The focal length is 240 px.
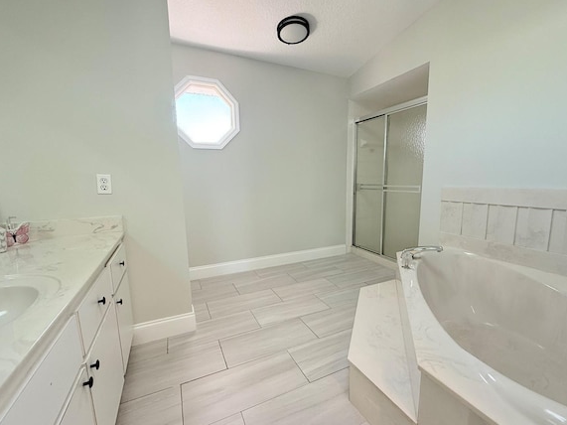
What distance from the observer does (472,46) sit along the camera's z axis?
162 cm

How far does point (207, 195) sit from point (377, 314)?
1.94 m

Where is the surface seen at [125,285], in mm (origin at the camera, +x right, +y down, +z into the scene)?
(-893, 419, 1410)

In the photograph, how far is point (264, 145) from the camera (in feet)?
8.88

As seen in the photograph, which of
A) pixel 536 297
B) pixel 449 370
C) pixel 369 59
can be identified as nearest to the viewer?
pixel 449 370

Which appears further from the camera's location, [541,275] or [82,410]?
[541,275]

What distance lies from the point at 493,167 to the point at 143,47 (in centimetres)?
229

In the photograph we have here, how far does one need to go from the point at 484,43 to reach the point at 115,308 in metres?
2.66

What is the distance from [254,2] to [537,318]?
8.75ft

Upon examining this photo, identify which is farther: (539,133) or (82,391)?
(539,133)

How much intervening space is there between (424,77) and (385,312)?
218 centimetres

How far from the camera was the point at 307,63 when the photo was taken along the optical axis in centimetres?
267

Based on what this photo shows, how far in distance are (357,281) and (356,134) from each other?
189 centimetres

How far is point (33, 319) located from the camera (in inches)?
21.9

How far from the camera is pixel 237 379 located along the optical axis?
1.26m

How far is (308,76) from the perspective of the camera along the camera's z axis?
2840mm

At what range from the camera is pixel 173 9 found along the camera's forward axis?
73.5 inches

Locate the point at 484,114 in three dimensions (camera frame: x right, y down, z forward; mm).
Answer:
(1374, -666, 1578)

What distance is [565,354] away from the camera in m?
1.02

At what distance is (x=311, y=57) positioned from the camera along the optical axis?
2542mm

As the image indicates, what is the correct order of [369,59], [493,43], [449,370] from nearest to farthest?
[449,370] < [493,43] < [369,59]

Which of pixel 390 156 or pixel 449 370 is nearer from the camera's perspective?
pixel 449 370

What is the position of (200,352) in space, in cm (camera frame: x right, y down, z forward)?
(-51, 86, 148)
